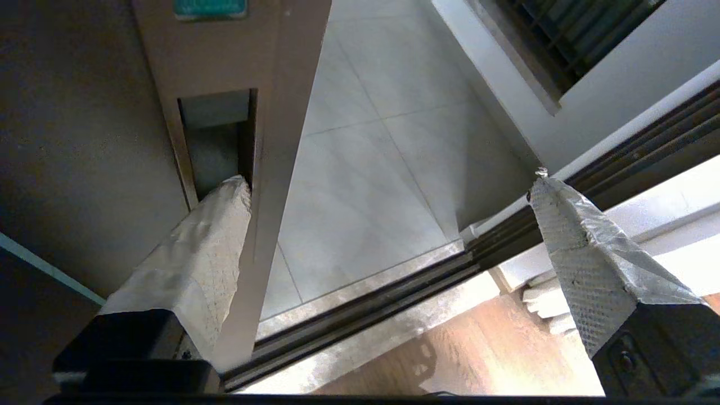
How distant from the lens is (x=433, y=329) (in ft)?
3.88

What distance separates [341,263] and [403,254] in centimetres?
22.8

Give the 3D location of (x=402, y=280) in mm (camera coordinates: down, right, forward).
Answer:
(258, 150, 1255)

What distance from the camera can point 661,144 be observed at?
29.33 inches

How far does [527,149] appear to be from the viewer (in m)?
1.63

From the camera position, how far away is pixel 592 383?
4.084 feet

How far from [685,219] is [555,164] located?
78.4cm

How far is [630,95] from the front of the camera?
1.20 m

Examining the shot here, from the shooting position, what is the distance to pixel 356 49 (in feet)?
5.39

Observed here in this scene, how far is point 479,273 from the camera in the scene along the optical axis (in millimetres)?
1314

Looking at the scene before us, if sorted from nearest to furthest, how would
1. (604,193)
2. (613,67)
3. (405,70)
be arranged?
(604,193) → (613,67) → (405,70)

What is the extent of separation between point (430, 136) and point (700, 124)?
94.7 cm

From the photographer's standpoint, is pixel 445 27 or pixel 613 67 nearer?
pixel 613 67

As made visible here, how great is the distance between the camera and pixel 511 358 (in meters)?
1.22

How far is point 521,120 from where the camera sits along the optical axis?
1625mm

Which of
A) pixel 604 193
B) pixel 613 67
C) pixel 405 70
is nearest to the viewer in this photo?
pixel 604 193

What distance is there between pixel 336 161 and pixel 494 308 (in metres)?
0.78

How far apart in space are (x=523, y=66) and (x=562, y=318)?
39.02 inches

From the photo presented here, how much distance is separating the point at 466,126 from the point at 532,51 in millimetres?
396

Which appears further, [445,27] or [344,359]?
[445,27]

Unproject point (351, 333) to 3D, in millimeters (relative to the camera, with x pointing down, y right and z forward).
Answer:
(391, -22, 1109)

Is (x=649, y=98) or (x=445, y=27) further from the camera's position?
(x=445, y=27)

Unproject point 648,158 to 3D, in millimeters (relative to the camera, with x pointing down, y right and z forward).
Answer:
(-100, 624, 775)
